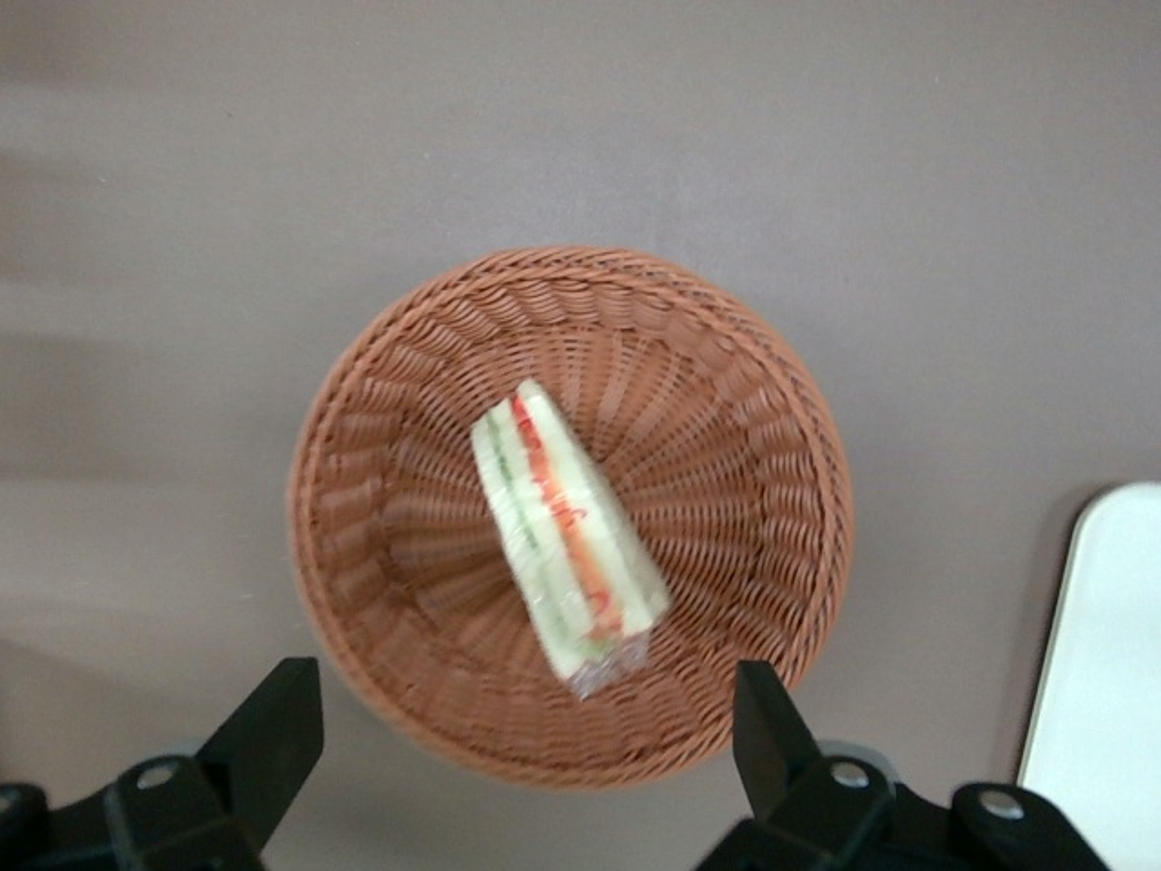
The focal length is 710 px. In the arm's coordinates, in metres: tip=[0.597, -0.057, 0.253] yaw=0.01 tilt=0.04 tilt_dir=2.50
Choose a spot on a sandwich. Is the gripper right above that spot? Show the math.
Sandwich: at (563, 536)
Spot straight below the gripper: (569, 509)
Offset right in the image ~ -0.002 m
Offset up in the image ~ -0.011 m
Image right, in the arm's axes = (cos(yaw), sin(yaw)) = (cos(0.01), sin(0.01)) = (1.000, 0.010)
Image up, in the arm's axes = (-sin(yaw), cos(yaw)) = (-0.010, 1.000)
Move = offset right * image right + offset up * image up = -0.002 * (1.000, 0.010) + (-0.011) * (-0.010, 1.000) = (-0.002, -0.011) m
New position = tip + move = (0.597, -0.057) + (-0.002, -0.011) = (0.595, -0.068) m
Distance to move = sqrt((-0.002)**2 + (-0.011)**2) = 0.011 m
Lined up (within 0.02 m)? 0.011 < 0.02, so yes
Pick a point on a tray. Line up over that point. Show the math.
Tray: at (1107, 674)
Spot straight below the gripper: (569, 509)
Offset right in the image ~ 0.320 m
Offset up in the image ~ -0.125 m
Image right, in the arm's axes = (cos(yaw), sin(yaw)) = (cos(0.01), sin(0.01)) = (1.000, 0.010)
Image up, in the arm's axes = (-sin(yaw), cos(yaw)) = (-0.010, 1.000)
Move = offset right * image right + offset up * image up = 0.320 * (1.000, 0.010) + (-0.125) * (-0.010, 1.000) = (0.321, -0.122) m
New position = tip + move = (0.597, -0.057) + (0.321, -0.122) = (0.918, -0.179) m
Distance to move = sqrt(0.321**2 + (-0.122)**2) = 0.343 m
Lined up before the move (within 0.02 m)? 0.343 >= 0.02, so no
